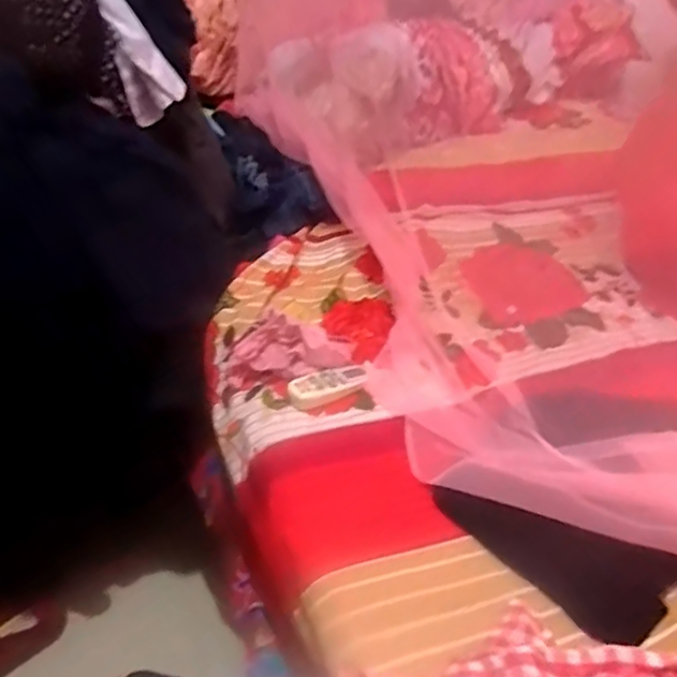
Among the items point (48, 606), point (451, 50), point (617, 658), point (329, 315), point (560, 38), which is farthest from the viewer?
point (560, 38)

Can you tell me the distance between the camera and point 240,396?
0.746 meters

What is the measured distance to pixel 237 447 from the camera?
0.713m

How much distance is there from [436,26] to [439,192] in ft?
1.390

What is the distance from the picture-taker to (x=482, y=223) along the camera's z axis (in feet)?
3.596

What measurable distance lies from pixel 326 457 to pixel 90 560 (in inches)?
21.45

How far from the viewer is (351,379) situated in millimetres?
758

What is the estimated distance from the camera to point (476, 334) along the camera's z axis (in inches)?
32.93

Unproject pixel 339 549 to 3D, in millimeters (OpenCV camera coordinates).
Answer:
(1, 209, 599)

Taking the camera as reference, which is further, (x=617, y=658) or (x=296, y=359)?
(x=296, y=359)

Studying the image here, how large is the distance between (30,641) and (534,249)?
1.027 metres

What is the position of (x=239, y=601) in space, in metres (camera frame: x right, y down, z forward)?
(-0.123, 0.327, 0.749)

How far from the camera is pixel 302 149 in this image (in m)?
1.086

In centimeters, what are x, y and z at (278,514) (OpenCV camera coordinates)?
(-6.2, 18.3, 63.1)

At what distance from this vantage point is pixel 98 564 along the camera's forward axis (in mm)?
988

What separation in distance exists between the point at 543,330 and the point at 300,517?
43.5 cm

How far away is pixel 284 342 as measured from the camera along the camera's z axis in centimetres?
77.4

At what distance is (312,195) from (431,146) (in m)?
0.461

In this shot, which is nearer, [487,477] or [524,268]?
[487,477]

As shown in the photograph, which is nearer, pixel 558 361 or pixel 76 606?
pixel 558 361

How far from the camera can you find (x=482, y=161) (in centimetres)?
142.2

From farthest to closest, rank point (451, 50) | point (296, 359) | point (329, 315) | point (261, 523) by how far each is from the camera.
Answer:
point (451, 50)
point (329, 315)
point (296, 359)
point (261, 523)

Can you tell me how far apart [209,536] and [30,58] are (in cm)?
75.2
